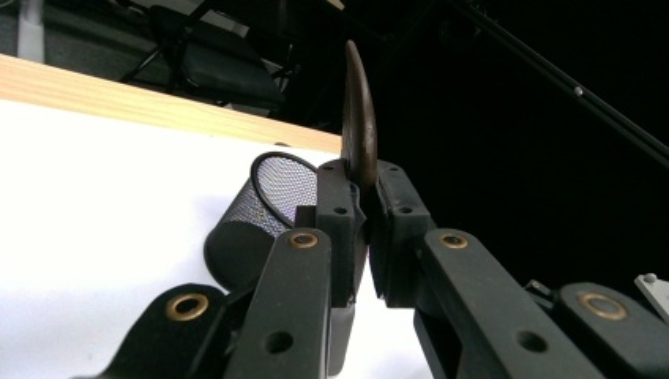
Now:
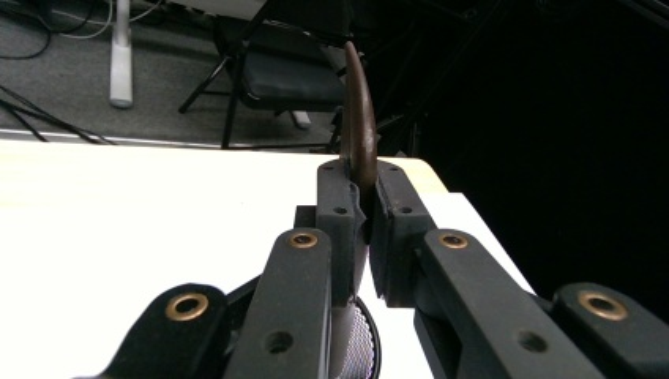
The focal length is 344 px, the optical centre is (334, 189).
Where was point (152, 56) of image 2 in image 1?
[68, 39]
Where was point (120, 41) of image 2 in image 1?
[31, 18]
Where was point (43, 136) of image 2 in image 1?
out of view
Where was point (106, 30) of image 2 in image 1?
[11, 5]
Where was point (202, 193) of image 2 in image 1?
[171, 126]
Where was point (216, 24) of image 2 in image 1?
[153, 12]
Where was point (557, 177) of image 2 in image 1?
[457, 176]
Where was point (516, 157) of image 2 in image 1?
[426, 160]
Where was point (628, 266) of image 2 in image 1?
[509, 245]
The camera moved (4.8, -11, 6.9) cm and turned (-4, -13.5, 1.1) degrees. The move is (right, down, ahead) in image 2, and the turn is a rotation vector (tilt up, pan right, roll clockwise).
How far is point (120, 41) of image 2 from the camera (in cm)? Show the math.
Same point in image 1: (31, 18)
Lens distortion: small
Corrected for the turn = (31, 18) rotated by (4, 13.5, -1.1) degrees = (142, 21)
Parallax in x = 142 - 120 = 22 px
Pixels from centre = 142 - 334 = -192 px
Depth = (focal length × move right - pixels from centre × move ahead) / parallax = (344 × 4.8 - (-192) × 6.9) / 22 = (1651.2 - (-1324.8)) / 22 = 2976 / 22 = 135.3 cm
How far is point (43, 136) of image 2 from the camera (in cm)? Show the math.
Same point in image 1: out of view, so can't triangulate
Depth ≈ 101.9 cm
